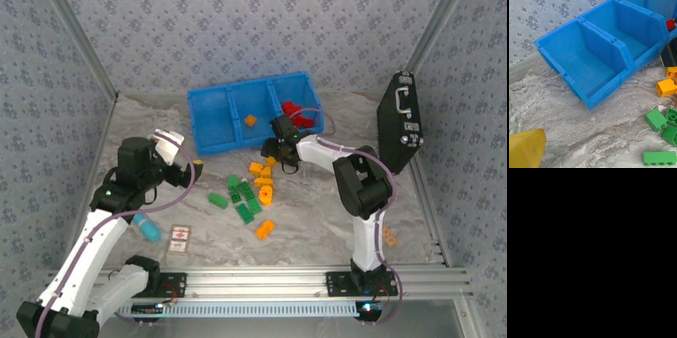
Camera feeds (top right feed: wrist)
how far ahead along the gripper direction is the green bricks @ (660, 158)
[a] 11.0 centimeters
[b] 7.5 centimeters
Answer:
[a] 11.0 centimeters
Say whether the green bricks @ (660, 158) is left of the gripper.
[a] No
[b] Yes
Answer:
[a] No
